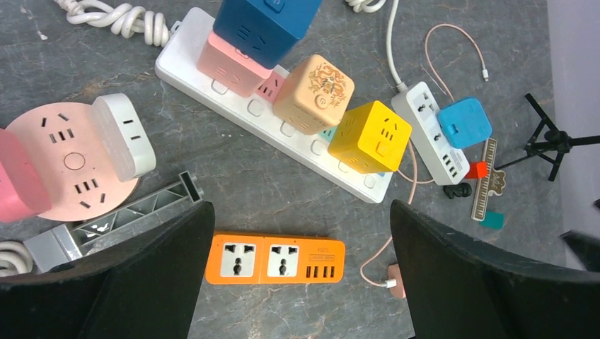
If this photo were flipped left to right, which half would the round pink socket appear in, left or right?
Right.
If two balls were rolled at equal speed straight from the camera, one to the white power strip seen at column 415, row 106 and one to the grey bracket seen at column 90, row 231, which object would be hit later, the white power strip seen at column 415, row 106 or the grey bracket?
The white power strip.
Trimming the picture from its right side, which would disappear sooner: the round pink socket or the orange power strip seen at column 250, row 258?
The orange power strip.
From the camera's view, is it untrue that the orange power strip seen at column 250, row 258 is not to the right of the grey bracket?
Yes.
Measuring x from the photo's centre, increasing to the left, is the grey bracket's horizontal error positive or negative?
Positive.
